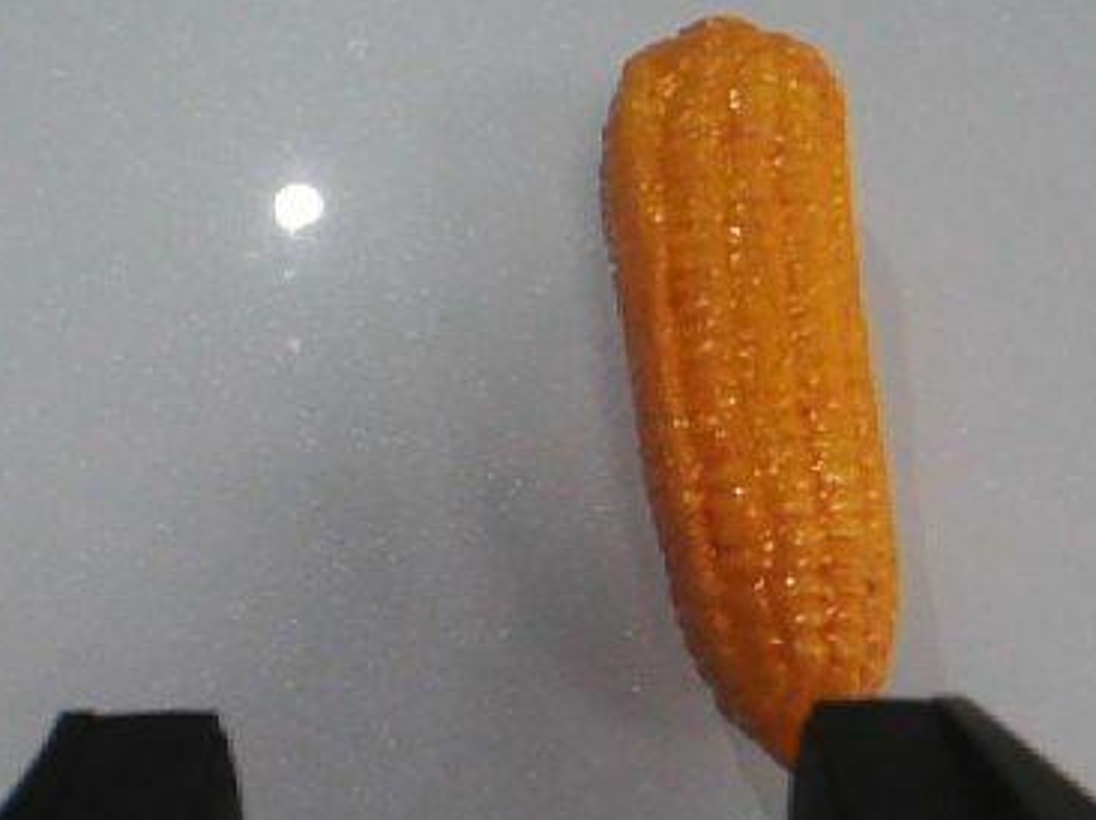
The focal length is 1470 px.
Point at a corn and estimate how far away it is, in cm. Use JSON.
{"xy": [723, 151], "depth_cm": 25.9}
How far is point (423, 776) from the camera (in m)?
0.269
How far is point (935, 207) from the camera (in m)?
0.298
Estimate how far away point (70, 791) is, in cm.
9.9
